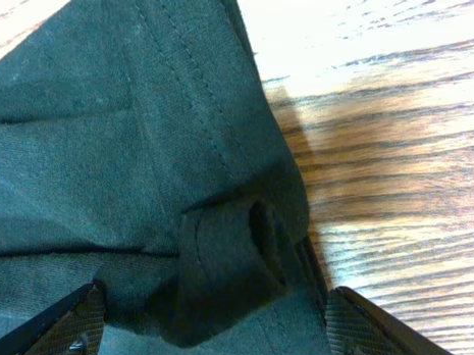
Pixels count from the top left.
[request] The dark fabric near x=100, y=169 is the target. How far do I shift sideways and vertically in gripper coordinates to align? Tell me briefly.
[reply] Move 42 mm left and 25 mm up.
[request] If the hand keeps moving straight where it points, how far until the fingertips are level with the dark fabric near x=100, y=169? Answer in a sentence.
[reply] Measured along the approach axis, the fingertips are short of the dark fabric near x=100, y=169 by 40 mm.
